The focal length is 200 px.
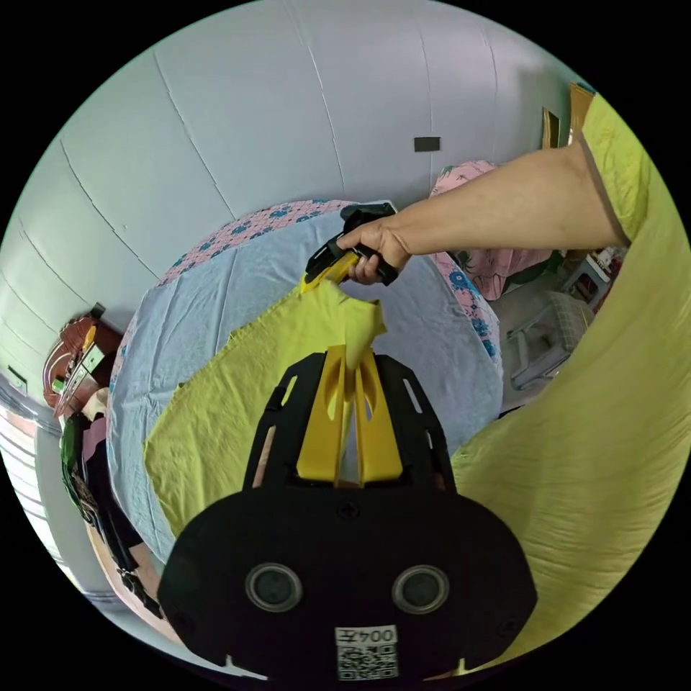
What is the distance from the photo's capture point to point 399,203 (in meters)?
1.13

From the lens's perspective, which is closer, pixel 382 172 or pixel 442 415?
pixel 442 415

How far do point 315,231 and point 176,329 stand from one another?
67.7cm

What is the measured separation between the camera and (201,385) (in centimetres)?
48.7

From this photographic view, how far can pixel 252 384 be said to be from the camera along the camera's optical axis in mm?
474

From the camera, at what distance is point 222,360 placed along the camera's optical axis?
0.52m

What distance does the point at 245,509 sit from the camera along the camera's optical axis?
1.71 inches

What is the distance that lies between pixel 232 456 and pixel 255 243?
828mm

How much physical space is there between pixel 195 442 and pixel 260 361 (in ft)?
0.95

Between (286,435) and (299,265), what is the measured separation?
0.68 m

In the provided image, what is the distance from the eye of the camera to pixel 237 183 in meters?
0.71

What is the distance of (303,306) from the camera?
0.55 m

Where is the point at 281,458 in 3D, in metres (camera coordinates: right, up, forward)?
(-0.023, -0.037, 0.064)

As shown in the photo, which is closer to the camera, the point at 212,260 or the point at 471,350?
the point at 471,350

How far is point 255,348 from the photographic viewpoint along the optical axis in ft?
1.70

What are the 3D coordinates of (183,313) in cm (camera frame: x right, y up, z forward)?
(-66.1, 15.8, 65.2)

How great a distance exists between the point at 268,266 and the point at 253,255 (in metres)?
0.14

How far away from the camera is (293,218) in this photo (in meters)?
0.83

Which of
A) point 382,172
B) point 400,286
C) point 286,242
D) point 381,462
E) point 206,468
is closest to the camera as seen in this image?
point 381,462

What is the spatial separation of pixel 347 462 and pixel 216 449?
0.33 metres

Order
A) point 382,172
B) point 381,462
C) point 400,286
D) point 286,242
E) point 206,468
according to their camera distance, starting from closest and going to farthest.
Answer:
point 381,462 → point 206,468 → point 400,286 → point 286,242 → point 382,172

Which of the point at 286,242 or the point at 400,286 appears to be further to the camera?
the point at 286,242

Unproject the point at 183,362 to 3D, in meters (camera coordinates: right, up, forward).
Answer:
(-0.550, -0.032, 0.549)
